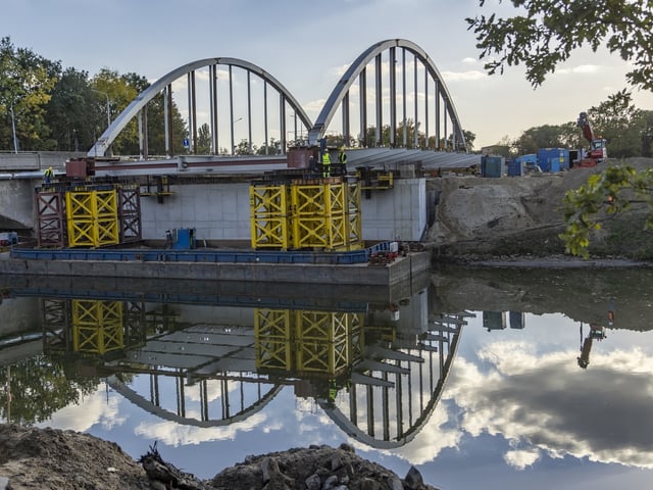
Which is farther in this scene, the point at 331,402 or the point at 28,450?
the point at 331,402

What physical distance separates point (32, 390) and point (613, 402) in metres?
13.2

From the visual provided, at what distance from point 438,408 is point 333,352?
5.79 meters

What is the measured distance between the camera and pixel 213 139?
47.4 metres

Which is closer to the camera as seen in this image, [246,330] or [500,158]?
[246,330]

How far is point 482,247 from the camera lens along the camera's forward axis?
121ft

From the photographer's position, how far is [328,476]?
26.6 ft

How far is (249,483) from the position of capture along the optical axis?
817cm

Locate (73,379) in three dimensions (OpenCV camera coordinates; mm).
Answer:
(-6639, 3529, 17947)

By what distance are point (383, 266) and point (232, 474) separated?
20.2m

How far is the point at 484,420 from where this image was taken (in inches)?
533

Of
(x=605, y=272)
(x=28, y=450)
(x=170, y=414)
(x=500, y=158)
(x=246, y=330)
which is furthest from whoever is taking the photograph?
(x=500, y=158)

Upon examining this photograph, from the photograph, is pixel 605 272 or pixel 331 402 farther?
pixel 605 272

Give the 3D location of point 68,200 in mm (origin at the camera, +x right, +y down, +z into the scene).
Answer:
(-13175, -2271, 34897)

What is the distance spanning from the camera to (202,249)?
35405 mm

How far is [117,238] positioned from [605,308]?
24.6 meters

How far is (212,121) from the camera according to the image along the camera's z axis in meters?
49.2

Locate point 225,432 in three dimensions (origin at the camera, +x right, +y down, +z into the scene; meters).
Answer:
(-1.90, 3.54, 13.06)

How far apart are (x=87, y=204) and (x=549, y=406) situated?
27576mm

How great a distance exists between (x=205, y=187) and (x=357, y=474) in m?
31.7

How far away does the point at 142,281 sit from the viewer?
107 ft

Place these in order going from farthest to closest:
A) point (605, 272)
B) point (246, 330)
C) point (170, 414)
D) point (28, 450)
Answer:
point (605, 272) → point (246, 330) → point (170, 414) → point (28, 450)

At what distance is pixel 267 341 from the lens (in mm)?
21497
